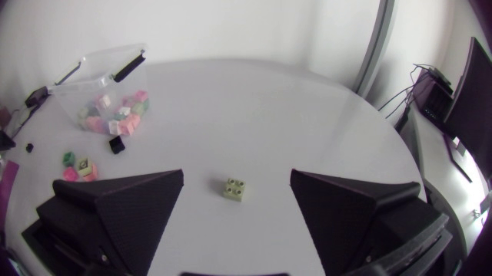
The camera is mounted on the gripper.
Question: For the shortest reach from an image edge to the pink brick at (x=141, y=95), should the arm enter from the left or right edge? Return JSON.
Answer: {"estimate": "left"}

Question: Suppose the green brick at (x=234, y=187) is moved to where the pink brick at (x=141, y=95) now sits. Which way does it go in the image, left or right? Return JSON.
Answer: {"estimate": "left"}

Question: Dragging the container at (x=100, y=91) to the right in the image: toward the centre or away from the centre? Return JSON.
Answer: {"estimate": "toward the centre"}

